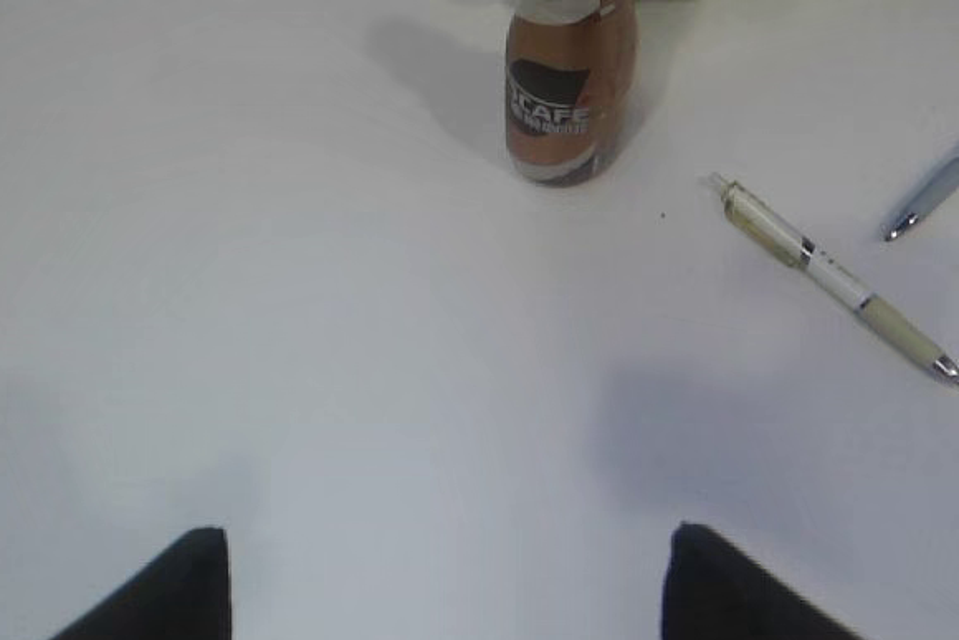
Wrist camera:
To check whether a tray fits between them, you run a ruler from the pale blue pen at column 928, row 199 toward the green-white pen at column 744, row 207. Which way in the picture does it point, left or right? Answer: left
To drag the green-white pen at column 744, row 207 away from the centre of the photo, which way should it be pulled, right or left? Answer: right
Does moving the pale blue pen at column 928, row 199 to the image centre require decreasing its x-coordinate? Answer: yes
